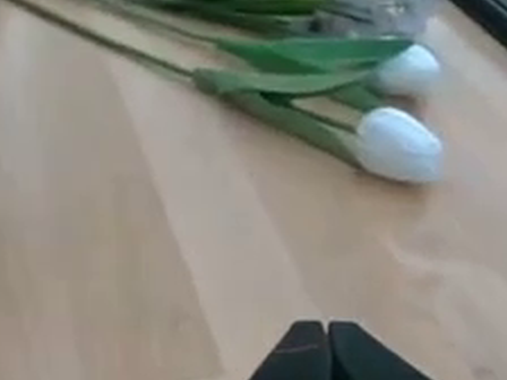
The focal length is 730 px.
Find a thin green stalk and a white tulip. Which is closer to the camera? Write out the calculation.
Thin green stalk: at (155, 62), depth ≈ 41.8 cm
White tulip: at (397, 145), depth ≈ 35.6 cm
Depths: 35.6 < 41.8
Closer to the camera: white tulip
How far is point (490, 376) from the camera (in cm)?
27.9
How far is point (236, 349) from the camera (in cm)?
26.4
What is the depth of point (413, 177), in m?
0.36
